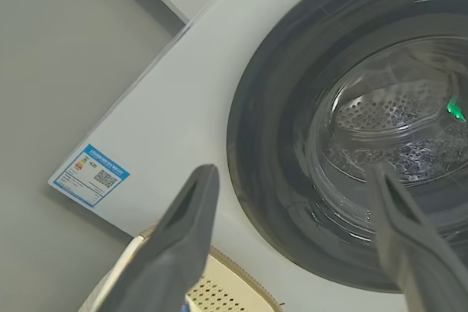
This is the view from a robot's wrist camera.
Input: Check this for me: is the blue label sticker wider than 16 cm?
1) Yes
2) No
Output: 2) No
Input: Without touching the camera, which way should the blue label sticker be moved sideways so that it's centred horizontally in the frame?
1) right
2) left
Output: 1) right
